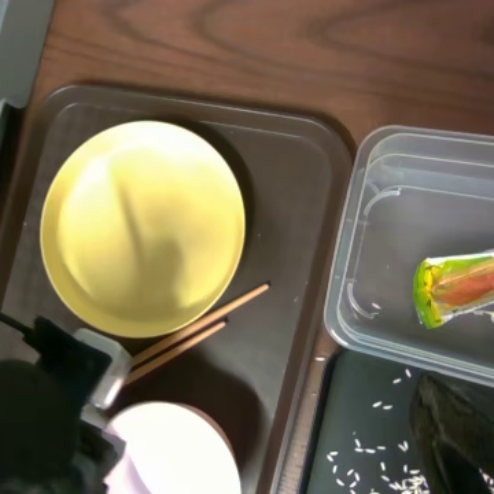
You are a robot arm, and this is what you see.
Operator: What is the distance between the yellow plate at [142, 221] and the chopstick at [142, 368], measured point to point? Report lengths in m.
Robot: 0.13 m.
Operator: the yellow plate broader than 0.1 m
Robot: Yep.
Operator: Depth estimate for the chopstick at [142, 368], please. Report lengths in m.
Robot: 0.39 m.
